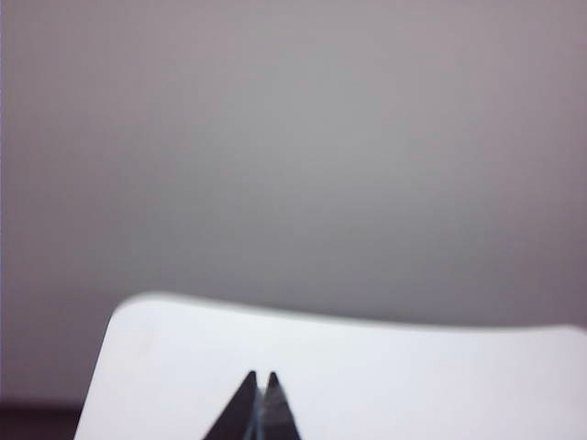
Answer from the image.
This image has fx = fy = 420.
Is the surface at (226,378) more distant from the camera than 20 cm? True or false?
=> true
The surface at (348,222) to the surface at (565,72), how far in cm? Tell me briefly.
=> Approximately 48.1 cm.
Estimate the distance between the camera and the surface at (402,118). Answer in cm. Tell me briefly.
=> The depth is 76.1 cm.
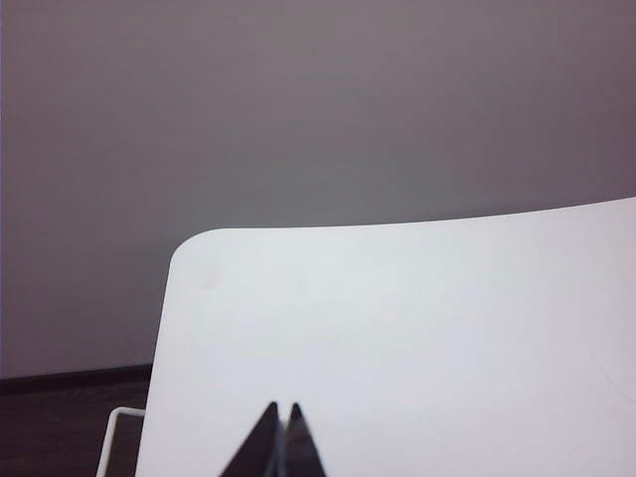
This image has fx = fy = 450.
Is the surface at (467,305) more distant from the camera than 20 cm? True or false?
=> true
The surface at (467,305) to the surface at (116,36), how far in cm? Tell me briefly.
=> Approximately 59.1 cm.
Estimate the distance between the camera and the surface at (537,210). Answer in cm. Tell me briefly.
=> The depth is 92.9 cm.
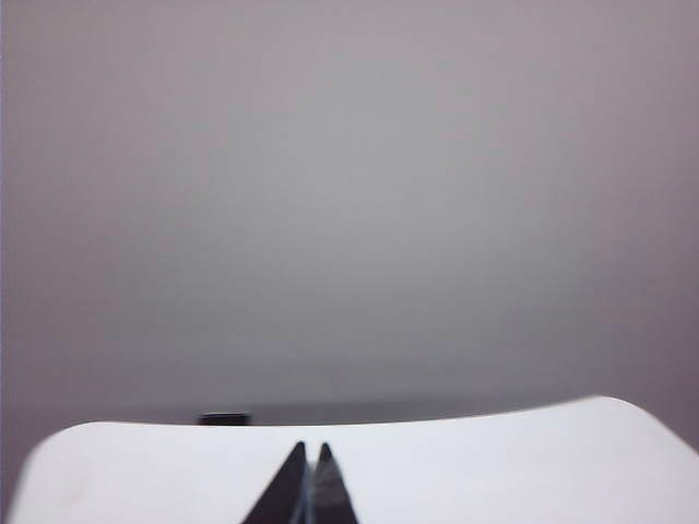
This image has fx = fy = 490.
Is the surface at (316,252) more distant from the camera than 57 cm? True or false?
=> true
The surface at (509,304) to the surface at (656,408), how far in cm? Tell me briefly.
=> Approximately 54.5 cm.
Estimate the distance between the camera and the surface at (45,214). Answer in cm. Tell me briefly.
=> The depth is 66.3 cm.
